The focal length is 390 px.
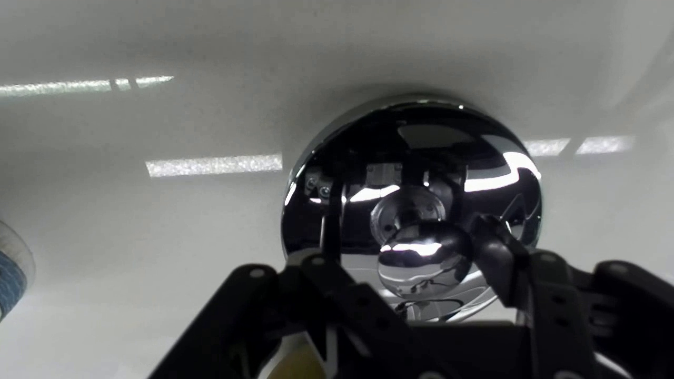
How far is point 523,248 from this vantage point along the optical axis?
0.134 metres

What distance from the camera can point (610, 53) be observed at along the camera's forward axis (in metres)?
0.171

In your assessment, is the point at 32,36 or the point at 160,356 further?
the point at 160,356

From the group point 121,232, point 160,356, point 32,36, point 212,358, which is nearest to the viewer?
point 212,358

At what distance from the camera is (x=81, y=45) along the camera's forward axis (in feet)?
0.529

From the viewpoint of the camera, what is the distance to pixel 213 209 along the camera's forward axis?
19.5 centimetres

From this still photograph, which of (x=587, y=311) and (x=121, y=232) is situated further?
(x=121, y=232)

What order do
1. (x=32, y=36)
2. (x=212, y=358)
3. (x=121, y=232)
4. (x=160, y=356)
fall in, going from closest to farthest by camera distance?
(x=212, y=358), (x=32, y=36), (x=121, y=232), (x=160, y=356)

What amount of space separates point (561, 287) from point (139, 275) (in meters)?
0.199

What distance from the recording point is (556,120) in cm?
18.3

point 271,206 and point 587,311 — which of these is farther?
point 271,206

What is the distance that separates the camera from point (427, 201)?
17.7cm

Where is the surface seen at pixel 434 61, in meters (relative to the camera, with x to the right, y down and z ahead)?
(0.041, -0.057, 0.169)

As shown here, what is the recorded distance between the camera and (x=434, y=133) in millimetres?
167

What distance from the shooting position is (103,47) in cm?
16.2

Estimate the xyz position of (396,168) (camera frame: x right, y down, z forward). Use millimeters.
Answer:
(25, -10, 172)

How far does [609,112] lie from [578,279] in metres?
0.104

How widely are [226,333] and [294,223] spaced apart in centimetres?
9.7

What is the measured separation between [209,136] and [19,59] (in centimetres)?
8.2

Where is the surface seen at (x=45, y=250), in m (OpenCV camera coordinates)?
(-0.153, 0.030, 0.201)

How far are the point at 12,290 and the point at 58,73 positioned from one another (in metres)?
0.108

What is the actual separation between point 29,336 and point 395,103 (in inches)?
9.59

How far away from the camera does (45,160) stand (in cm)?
18.1
